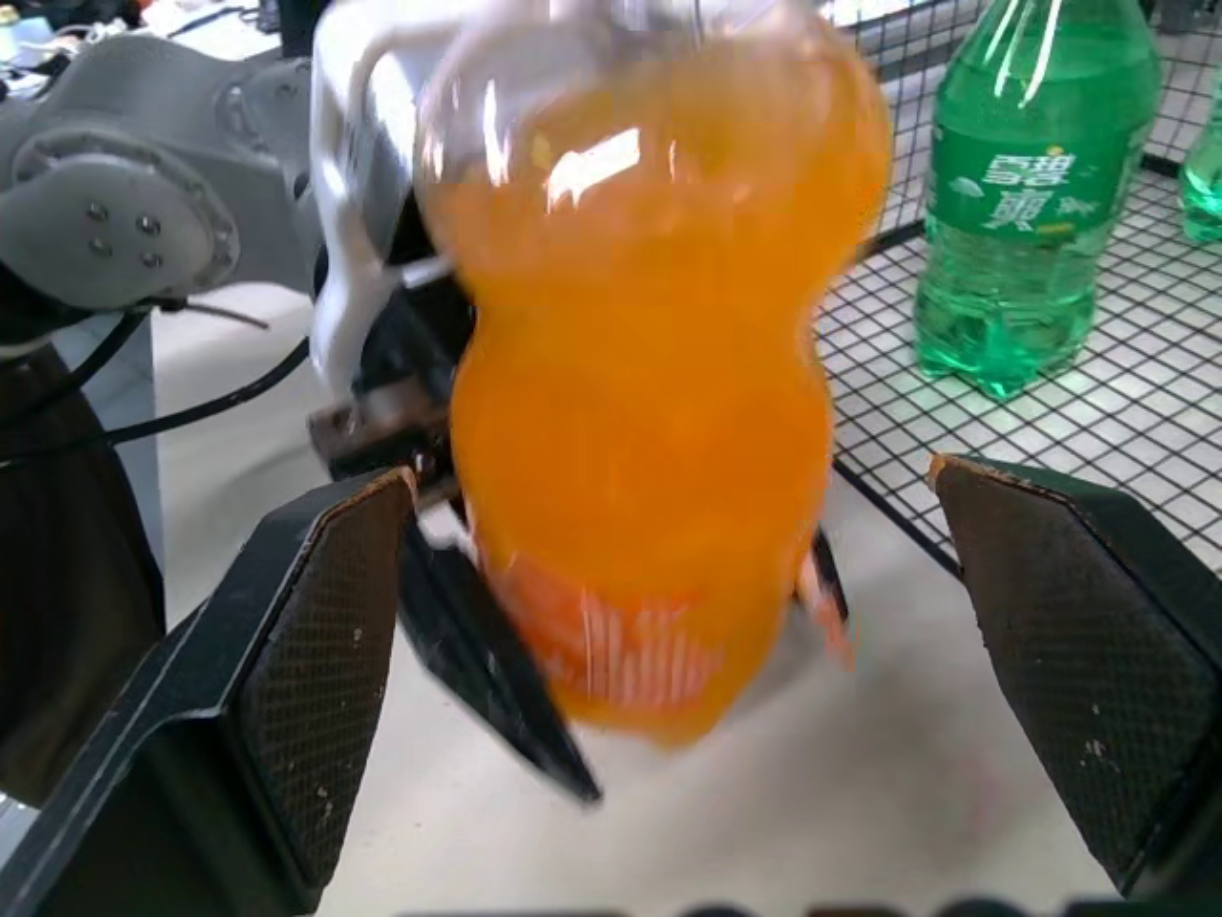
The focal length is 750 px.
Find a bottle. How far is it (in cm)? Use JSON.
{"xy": [1045, 106], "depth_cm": 21.3}
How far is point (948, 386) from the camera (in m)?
0.289
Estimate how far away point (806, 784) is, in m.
0.185
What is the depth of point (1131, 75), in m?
0.211
